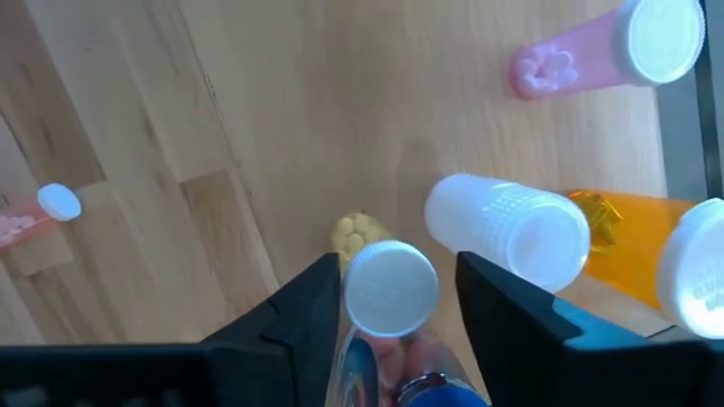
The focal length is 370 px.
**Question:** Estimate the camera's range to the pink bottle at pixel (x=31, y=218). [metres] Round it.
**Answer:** Somewhere near 0.26 metres.

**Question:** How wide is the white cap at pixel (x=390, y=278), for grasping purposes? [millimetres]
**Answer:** Roughly 24 millimetres.

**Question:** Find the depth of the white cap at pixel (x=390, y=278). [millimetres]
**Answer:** Its depth is about 93 millimetres.

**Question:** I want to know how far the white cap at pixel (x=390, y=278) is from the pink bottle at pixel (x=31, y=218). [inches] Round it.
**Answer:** My estimate is 12 inches.

